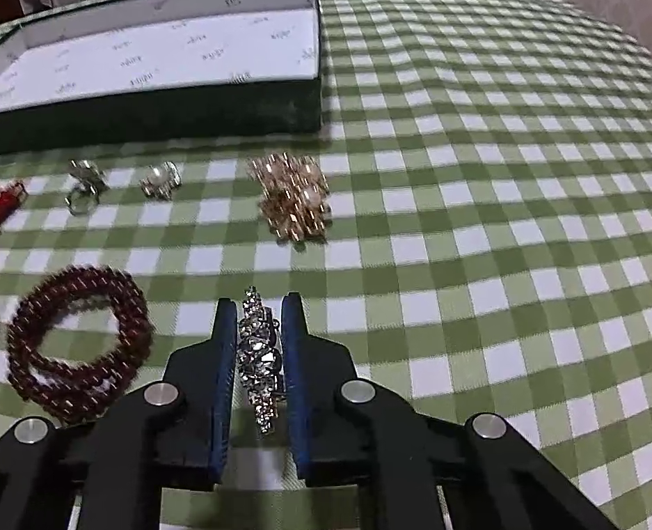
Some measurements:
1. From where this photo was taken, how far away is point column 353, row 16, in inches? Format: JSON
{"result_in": 13.4}
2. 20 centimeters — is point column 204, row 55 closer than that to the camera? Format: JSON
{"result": false}
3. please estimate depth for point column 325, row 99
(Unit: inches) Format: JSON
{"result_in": 9.8}
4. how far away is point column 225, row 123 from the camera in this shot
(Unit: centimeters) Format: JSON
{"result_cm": 21.8}
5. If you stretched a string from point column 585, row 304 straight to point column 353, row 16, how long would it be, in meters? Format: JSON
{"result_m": 0.313}
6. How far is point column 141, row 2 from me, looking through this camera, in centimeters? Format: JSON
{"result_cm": 32.6}
